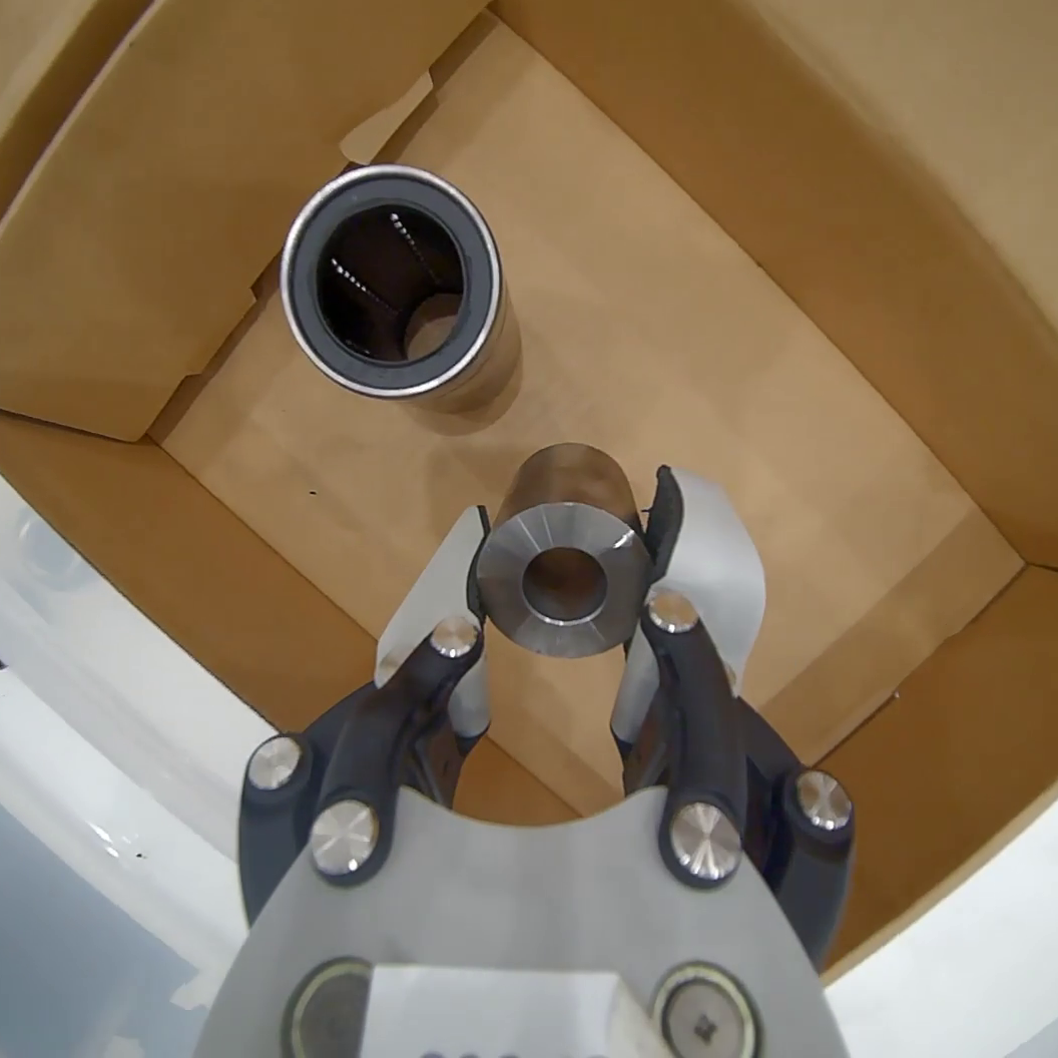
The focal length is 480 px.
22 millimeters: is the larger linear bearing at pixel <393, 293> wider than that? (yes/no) Yes.
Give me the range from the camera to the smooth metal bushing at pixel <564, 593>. Approximately 10.5 centimeters.
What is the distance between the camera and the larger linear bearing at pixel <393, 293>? Approximately 14.4 centimeters.
